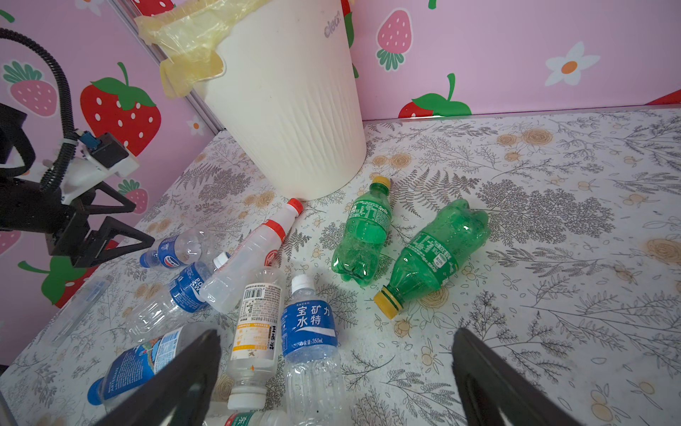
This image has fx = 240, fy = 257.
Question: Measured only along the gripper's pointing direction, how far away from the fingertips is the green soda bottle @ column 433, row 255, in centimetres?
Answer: 15.2

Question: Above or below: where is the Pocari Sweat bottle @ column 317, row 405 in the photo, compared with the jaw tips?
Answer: Below

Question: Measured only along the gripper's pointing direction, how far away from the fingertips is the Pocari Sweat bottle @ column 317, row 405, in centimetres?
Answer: 7.8

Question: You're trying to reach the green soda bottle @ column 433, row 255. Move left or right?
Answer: right

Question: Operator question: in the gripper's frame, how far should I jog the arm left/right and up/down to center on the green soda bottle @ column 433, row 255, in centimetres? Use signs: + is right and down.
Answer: 11.1, 7.6

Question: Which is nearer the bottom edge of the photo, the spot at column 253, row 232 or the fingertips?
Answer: The fingertips

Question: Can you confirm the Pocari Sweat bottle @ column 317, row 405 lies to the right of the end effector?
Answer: No

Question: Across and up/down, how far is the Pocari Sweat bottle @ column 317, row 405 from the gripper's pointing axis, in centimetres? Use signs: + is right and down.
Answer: -1.8, 20.7

